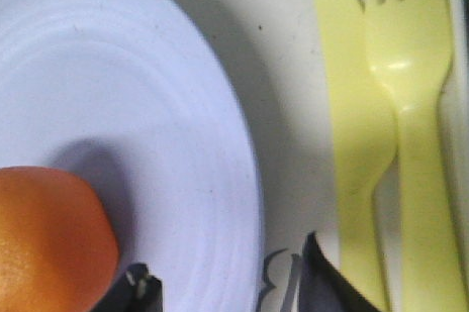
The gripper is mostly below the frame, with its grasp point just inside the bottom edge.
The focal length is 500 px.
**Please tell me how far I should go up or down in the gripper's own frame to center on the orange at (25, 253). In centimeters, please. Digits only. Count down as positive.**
2.3

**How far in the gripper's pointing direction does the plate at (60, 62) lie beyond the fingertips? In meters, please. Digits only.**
0.150

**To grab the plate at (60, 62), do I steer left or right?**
left

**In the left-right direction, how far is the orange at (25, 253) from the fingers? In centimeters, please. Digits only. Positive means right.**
-7.2

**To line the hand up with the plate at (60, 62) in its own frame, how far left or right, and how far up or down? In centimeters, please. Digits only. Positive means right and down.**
(-8.2, -3.0)

